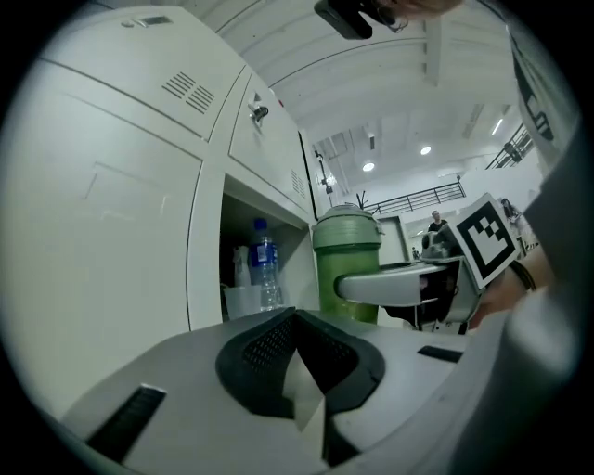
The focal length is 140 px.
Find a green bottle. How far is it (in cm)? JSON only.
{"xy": [346, 263], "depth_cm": 13.9}
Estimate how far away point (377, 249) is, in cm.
14.4
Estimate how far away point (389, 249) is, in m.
0.33
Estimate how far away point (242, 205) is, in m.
0.27
